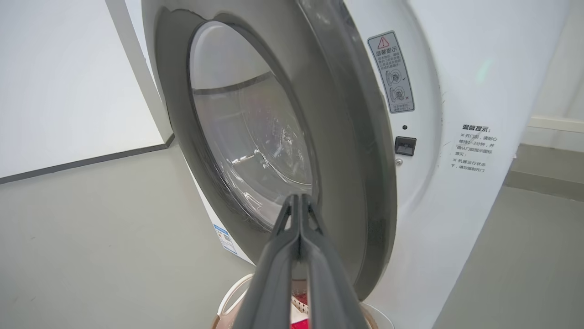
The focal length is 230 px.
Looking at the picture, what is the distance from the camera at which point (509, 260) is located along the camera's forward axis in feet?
1.88

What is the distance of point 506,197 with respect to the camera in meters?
0.76

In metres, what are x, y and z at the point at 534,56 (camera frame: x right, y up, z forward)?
(0.188, 0.098, 0.159)

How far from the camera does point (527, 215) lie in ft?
2.23

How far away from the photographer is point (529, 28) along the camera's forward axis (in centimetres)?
15.3

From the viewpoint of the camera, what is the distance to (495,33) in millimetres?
169

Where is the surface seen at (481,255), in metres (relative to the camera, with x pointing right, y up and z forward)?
(0.529, -0.200, 0.601)

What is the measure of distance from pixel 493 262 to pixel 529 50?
636 millimetres

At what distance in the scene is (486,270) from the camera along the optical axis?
565 mm

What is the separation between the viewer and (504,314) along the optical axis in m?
0.47

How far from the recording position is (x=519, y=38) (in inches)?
6.31

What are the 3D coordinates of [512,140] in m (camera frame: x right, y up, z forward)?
(0.201, 0.039, 0.194)

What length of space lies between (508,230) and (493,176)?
64.9 centimetres

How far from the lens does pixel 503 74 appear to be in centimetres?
17.9
